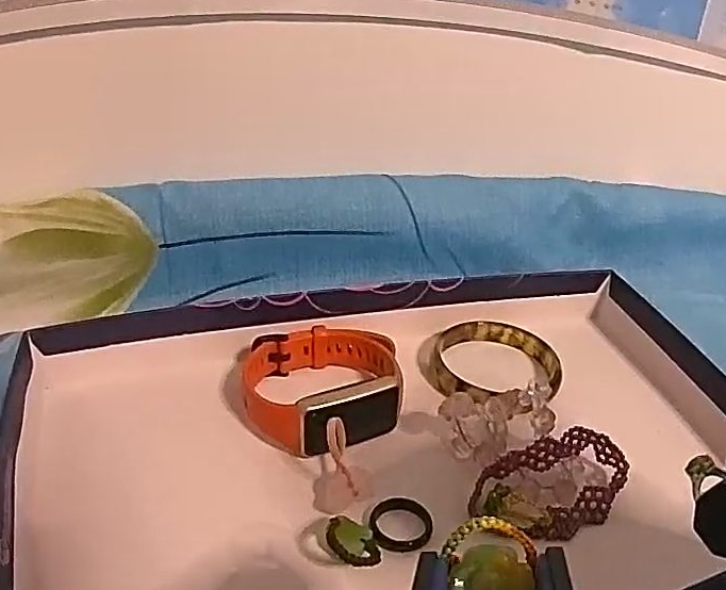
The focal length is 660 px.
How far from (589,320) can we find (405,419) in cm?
14.0

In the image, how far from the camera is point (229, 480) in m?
0.232

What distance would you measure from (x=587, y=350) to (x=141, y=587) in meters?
0.242

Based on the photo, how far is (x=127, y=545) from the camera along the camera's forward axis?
0.664 feet

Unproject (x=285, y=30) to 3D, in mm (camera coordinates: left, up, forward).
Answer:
(46, 145, 337)

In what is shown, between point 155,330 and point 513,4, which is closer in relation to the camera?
point 155,330

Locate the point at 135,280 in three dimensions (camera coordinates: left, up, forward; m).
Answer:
(0.130, 0.012, 0.359)

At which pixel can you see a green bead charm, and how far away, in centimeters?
(490, 586), 11.2 centimeters

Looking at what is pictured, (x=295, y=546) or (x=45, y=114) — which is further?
(x=45, y=114)

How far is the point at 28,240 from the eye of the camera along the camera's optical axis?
13.08 inches

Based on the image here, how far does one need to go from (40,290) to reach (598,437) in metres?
0.302

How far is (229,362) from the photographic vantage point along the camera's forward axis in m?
0.289

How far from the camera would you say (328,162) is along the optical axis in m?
0.382

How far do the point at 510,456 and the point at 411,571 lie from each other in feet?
0.197

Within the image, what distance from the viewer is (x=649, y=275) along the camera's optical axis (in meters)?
0.414

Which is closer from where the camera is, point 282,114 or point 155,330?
point 155,330

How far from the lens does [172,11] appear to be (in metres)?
0.317

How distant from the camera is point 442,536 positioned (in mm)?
216
